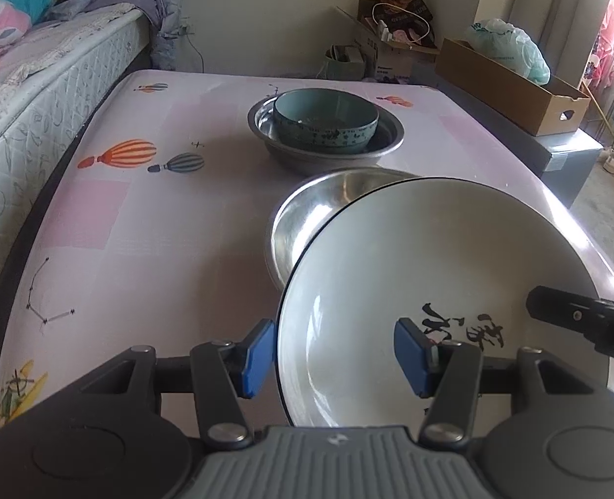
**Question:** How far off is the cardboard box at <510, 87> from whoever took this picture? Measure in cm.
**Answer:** 73.6 cm

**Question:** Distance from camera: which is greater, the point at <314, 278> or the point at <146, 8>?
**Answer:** the point at <146, 8>

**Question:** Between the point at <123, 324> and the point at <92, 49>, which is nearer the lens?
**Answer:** the point at <123, 324>

